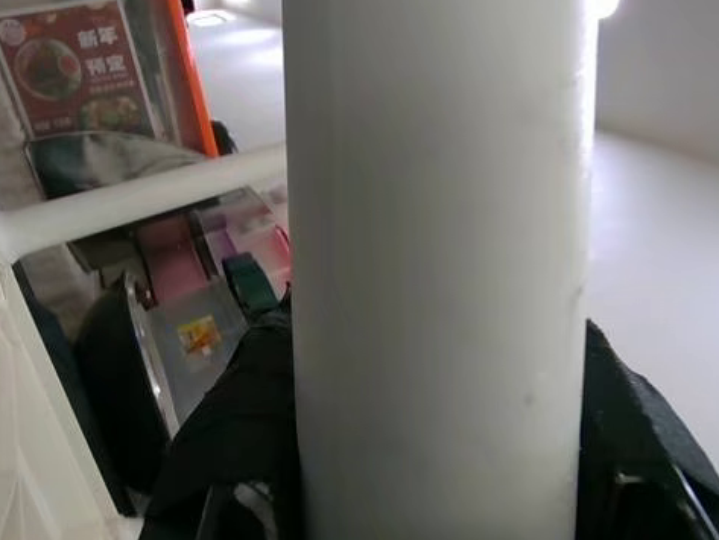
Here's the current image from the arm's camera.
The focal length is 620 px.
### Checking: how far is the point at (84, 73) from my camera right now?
92.1 cm

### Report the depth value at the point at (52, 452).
51.6 cm

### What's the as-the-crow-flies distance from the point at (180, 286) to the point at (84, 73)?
37.7 cm

